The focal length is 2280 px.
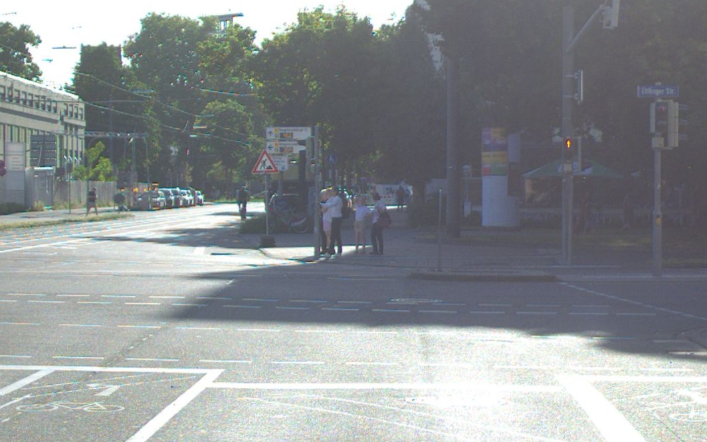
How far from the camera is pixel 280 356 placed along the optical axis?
73.1 feet

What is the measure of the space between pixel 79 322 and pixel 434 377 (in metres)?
8.12

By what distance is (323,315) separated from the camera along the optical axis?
2973 centimetres

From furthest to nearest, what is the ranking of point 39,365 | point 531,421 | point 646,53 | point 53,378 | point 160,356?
point 646,53 → point 160,356 → point 39,365 → point 53,378 → point 531,421

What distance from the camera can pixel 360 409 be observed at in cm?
1669

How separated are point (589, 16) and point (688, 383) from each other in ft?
121

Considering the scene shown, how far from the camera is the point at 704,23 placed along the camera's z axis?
58577mm

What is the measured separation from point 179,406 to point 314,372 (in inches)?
161

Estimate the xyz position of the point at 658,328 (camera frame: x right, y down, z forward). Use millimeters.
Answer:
(3881, 1353, 28825)

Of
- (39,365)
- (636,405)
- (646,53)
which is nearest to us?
(636,405)

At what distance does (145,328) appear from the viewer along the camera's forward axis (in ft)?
84.7

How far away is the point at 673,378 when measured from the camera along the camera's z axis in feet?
67.1

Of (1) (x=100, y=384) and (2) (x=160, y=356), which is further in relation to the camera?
(2) (x=160, y=356)

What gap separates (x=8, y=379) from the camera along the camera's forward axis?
18.9m

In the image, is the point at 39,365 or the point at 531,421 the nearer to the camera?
the point at 531,421

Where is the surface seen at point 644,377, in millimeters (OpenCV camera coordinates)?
(2658, 1411, 20657)

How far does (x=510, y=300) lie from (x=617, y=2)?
2749 cm

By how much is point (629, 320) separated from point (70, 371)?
12.1 meters

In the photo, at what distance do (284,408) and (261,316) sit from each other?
12.6 m

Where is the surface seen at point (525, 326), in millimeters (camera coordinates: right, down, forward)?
(2155, 1312, 28488)

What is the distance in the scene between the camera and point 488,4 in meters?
62.6

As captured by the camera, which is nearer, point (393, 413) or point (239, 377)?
point (393, 413)

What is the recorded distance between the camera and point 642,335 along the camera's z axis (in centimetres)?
2738
